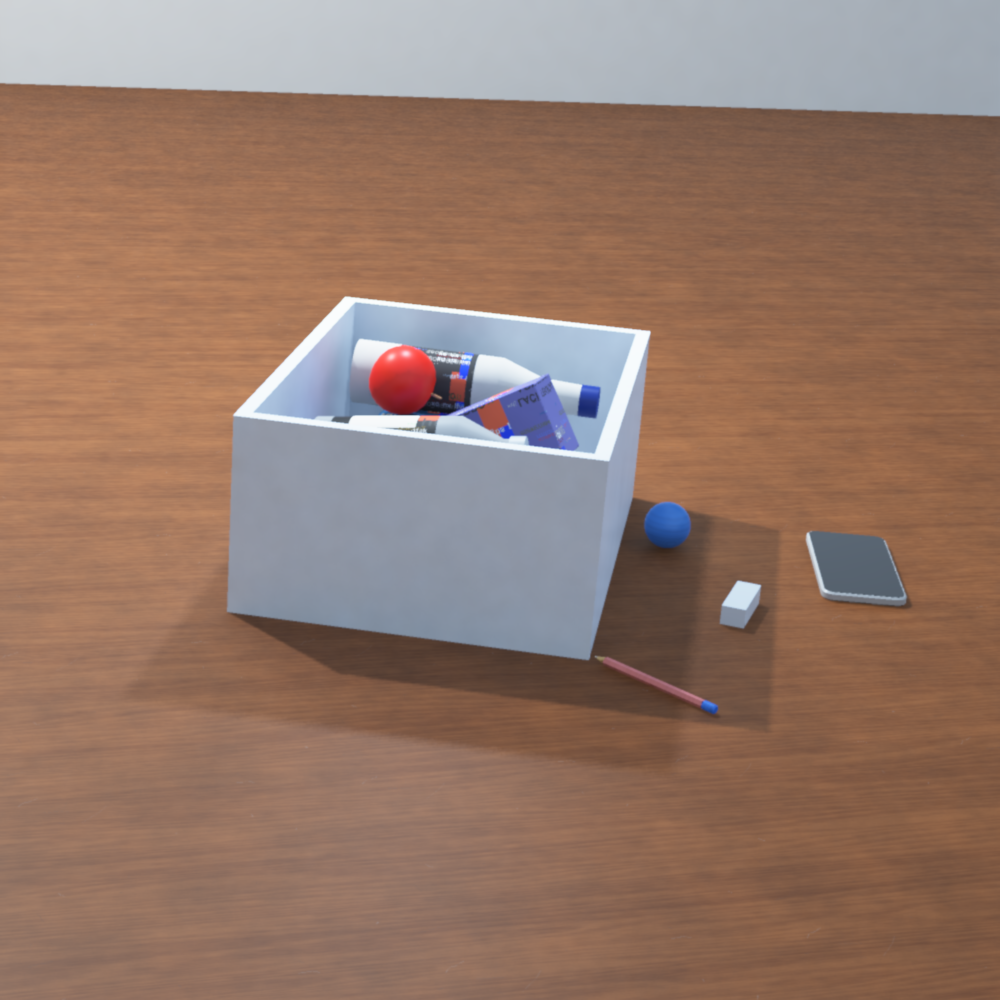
If I'm looking through this camera, how far away is the ball @ (667, 525) in metres?
Answer: About 1.83 metres
I'd like the distance from the camera to the phone @ (855, 569). Give it in metres.
Answer: About 1.81 metres
What's the length of the vector from the phone @ (855, 569) to the point at (459, 176) in metres?
Answer: About 1.80 metres
Would you say the point at (215, 506) or the pencil @ (658, 684) is farther from the camera?
Answer: The point at (215, 506)
Give the depth of the block @ (740, 604) relative to the camera. Give it in metres.
Answer: About 1.69 metres
How far is the point at (448, 558) from where the picture was taken in metres?
Answer: About 1.59 metres
